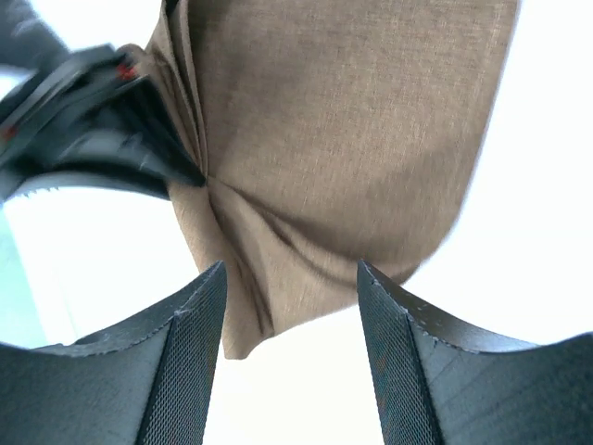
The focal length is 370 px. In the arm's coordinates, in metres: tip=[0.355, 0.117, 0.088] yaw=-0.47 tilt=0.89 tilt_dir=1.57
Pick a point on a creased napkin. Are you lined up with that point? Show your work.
Creased napkin: pixel (351, 139)
Spot straight below the gripper: (357, 237)
Gap right in the image ≈ -0.004 m
Gap up in the image ≈ 0.059 m
Image right, in the arm's axes = (cos(yaw), sin(yaw)) = (cos(-0.47), sin(-0.47)) = (0.892, -0.453)
Image up, in the arm's axes = (-sin(yaw), cos(yaw)) = (0.453, 0.892)
Move = gap right × image right + gap up × image up = -0.004 × (0.892, -0.453) + 0.059 × (0.453, 0.892) = (0.023, 0.054) m
Goal = tip + move = (0.355, 0.117) + (0.023, 0.054) = (0.378, 0.171) m
Distance to move = √(0.023² + 0.054²) = 0.059 m
Lined up (within 0.02 m)? 0.059 ≥ 0.02, so no
